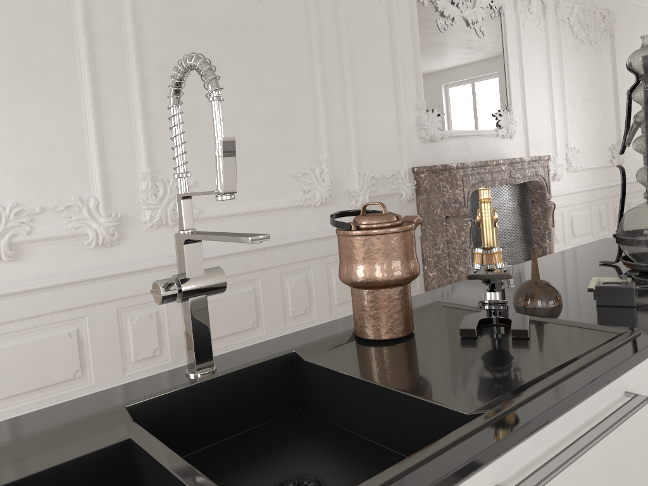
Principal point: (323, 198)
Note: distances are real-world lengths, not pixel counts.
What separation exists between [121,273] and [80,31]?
1.41 m

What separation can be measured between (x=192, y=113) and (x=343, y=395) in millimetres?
2912

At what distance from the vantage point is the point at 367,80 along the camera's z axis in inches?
182

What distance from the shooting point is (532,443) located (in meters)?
0.74

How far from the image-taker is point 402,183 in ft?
15.8

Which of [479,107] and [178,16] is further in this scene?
[479,107]

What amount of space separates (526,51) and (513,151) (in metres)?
1.16

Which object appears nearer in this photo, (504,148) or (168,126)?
(168,126)

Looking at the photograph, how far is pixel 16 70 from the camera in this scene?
2.99m

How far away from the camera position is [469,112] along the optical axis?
18.0ft

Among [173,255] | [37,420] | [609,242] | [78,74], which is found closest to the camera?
[37,420]

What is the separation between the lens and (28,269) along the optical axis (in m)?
3.00

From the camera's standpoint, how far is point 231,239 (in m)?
0.88

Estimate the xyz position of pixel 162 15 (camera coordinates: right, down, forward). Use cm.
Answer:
(-101, -115, 352)

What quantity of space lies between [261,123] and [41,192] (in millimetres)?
1512

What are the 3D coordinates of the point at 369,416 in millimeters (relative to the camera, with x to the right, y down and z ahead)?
(79, 375, 959)

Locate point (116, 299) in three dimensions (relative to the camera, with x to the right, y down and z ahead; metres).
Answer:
(-1.21, 0.59, 3.27)

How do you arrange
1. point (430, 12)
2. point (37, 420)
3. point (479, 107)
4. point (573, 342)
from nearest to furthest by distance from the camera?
point (37, 420) < point (573, 342) < point (430, 12) < point (479, 107)

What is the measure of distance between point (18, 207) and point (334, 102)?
2362 mm

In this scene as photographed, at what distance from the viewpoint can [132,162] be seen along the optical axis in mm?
3374

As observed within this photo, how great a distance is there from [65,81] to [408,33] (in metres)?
2.97

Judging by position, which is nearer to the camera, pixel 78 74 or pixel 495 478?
pixel 495 478

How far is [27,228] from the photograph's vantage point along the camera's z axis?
9.83 feet
